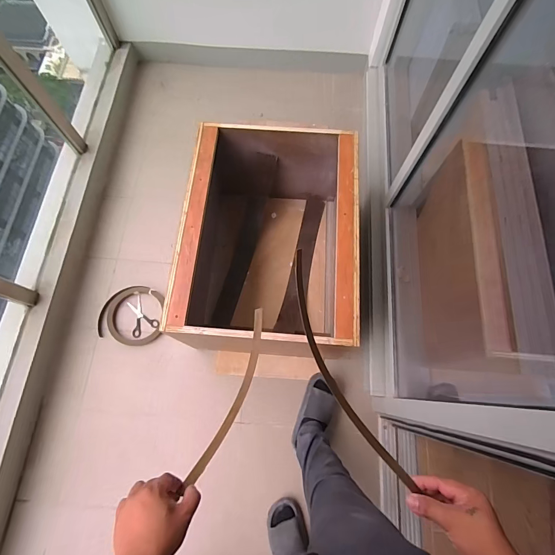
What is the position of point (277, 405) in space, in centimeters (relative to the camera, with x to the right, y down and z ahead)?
(0.1, 46.8, 120.5)

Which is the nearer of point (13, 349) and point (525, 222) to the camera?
point (525, 222)

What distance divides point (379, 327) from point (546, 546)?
77.3 centimetres

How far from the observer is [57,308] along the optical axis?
122.1cm

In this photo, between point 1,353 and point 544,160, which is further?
point 1,353

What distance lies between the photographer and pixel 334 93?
64.13 inches

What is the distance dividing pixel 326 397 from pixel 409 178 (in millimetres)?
783

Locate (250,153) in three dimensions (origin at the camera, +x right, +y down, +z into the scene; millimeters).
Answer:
(-96, -439, 1168)

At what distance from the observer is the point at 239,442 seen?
1175 millimetres

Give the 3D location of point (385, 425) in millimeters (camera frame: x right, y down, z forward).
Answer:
(377, 519, 1151)

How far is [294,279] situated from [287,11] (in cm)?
144.7

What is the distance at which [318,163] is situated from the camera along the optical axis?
1214 mm

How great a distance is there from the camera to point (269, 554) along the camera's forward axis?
3.483 feet

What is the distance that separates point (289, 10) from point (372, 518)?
2.150 meters

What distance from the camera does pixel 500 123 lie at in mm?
661

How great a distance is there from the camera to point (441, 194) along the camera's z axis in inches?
36.13

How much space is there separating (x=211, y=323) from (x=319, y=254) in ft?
1.709

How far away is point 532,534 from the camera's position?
0.977m

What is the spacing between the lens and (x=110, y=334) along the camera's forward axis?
127.2 centimetres

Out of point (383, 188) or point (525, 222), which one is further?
point (383, 188)

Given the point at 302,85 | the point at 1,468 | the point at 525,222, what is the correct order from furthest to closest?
the point at 302,85 > the point at 1,468 > the point at 525,222

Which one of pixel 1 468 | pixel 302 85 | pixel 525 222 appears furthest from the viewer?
pixel 302 85

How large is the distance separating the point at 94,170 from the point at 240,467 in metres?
1.310
